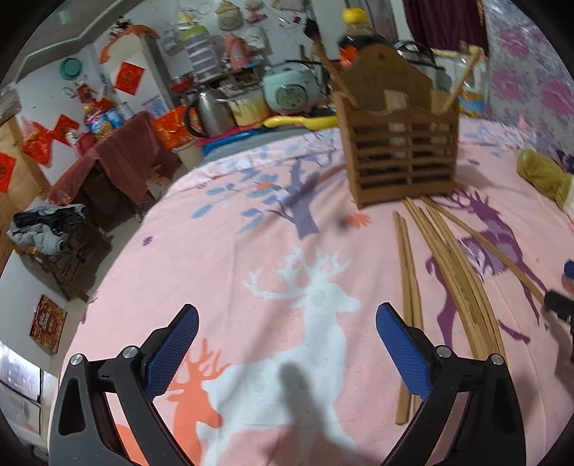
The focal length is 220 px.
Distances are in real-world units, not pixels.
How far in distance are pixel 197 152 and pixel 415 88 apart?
6.049 ft

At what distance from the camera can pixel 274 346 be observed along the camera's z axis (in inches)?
6.16

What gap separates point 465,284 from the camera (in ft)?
0.47

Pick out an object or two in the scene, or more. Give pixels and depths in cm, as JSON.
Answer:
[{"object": "pink deer-print cloth", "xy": [251, 233], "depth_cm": 26.1}, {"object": "wooden utensil holder", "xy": [402, 143], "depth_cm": 20.1}]

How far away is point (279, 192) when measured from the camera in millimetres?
312

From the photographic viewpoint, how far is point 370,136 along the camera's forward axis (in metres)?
0.20

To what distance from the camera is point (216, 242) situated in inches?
10.63

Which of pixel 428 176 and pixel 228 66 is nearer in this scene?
pixel 428 176

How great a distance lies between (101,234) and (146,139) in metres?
0.98

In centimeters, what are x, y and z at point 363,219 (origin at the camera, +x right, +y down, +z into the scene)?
(8.5, -2.8, 23.9)

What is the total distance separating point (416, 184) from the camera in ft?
0.75

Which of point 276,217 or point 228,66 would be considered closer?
point 276,217

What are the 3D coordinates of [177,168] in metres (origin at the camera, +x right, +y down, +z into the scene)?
(-1.134, -0.778, 1.972)

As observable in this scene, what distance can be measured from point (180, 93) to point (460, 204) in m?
2.18

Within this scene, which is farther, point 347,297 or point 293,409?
point 347,297

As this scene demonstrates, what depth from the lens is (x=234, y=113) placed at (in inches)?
31.17

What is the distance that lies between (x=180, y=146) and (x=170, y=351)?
6.584 ft

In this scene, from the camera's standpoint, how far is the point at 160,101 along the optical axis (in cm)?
157.7
